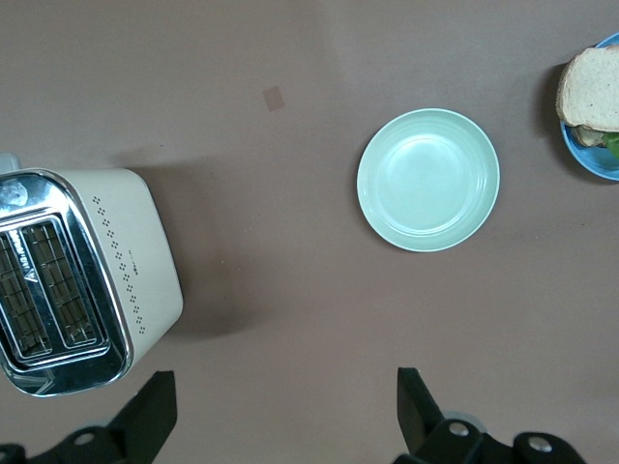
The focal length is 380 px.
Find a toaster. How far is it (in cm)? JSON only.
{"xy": [83, 275], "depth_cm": 39.5}
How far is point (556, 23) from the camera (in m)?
0.51
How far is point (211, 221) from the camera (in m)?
0.56
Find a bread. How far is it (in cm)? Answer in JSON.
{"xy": [593, 86], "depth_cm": 48.3}
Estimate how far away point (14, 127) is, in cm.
54.5
